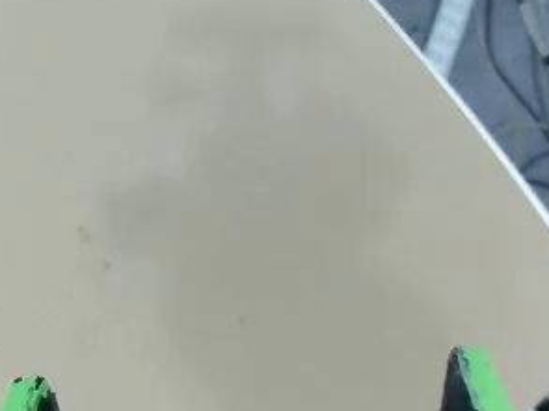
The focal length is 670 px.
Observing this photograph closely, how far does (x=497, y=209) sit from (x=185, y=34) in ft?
0.733

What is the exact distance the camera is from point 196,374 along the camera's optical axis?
1.352ft

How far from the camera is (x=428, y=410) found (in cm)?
43.2

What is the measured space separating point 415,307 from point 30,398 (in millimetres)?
338

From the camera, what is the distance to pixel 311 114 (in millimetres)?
400

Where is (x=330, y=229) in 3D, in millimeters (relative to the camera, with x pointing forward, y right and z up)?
(411, 34, -15)

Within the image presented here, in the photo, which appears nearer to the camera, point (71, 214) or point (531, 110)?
point (71, 214)

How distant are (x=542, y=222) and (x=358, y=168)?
0.434 feet

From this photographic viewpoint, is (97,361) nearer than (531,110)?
Yes

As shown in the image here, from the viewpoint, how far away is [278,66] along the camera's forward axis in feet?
1.296

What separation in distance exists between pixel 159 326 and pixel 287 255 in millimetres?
90

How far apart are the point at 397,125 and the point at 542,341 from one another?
18.3 cm

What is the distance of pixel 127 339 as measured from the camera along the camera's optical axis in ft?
1.328

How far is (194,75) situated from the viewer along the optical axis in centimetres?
39.1

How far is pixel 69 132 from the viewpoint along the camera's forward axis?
1.271 feet

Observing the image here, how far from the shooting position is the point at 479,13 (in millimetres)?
1227

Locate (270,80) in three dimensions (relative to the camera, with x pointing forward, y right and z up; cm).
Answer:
(39.6, -0.1, 7.4)

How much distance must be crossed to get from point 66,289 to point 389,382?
216 mm

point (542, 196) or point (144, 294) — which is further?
point (542, 196)

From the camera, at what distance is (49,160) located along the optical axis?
388 mm

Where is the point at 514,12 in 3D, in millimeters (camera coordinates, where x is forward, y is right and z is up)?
(1232, 475, 374)
